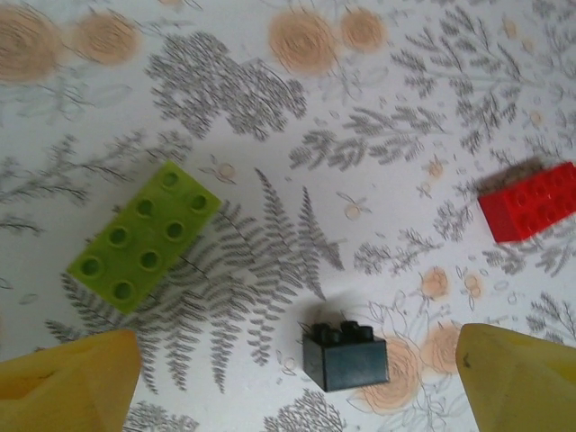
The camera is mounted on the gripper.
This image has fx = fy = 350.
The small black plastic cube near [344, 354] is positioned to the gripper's right.
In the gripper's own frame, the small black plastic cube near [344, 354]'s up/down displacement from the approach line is 5.0 cm down.
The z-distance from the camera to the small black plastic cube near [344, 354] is 15.5 cm.
